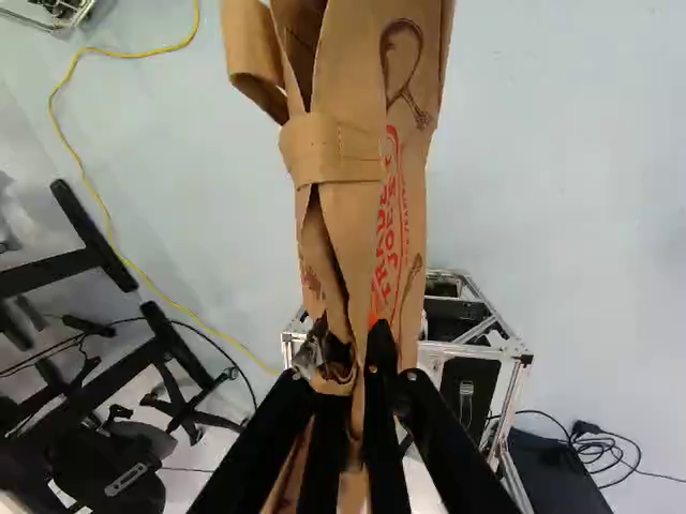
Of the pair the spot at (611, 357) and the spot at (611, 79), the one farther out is the spot at (611, 357).
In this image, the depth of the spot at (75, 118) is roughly 105.2cm.
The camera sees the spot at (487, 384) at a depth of 58.7cm.
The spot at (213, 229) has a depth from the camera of 114.4cm.
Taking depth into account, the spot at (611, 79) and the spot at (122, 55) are 175.1cm apart.
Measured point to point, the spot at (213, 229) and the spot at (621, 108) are 159.0cm apart.
